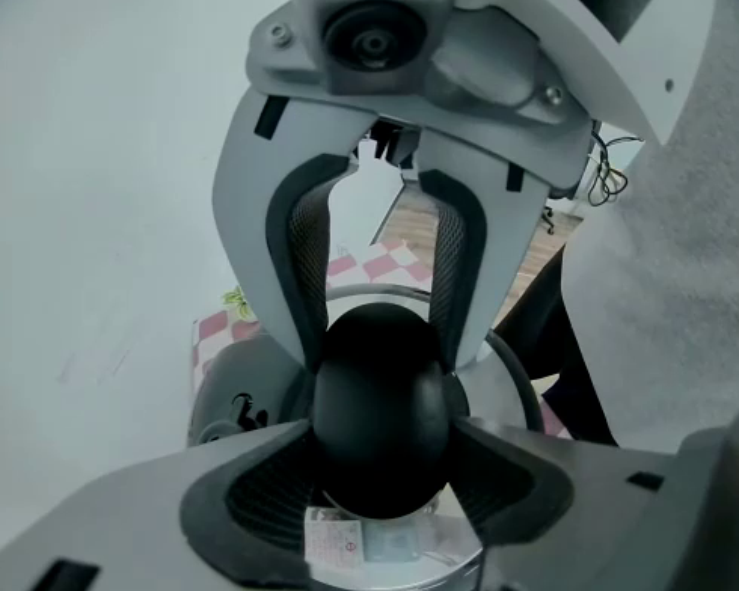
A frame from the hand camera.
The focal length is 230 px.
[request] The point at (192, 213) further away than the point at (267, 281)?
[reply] yep
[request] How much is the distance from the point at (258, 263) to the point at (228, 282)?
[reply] ~59 cm
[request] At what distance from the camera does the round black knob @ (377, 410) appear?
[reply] ~8 cm
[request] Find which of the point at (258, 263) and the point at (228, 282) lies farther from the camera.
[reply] the point at (228, 282)
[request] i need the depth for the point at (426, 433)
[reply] ~7 cm
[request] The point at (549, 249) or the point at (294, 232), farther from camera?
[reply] the point at (549, 249)
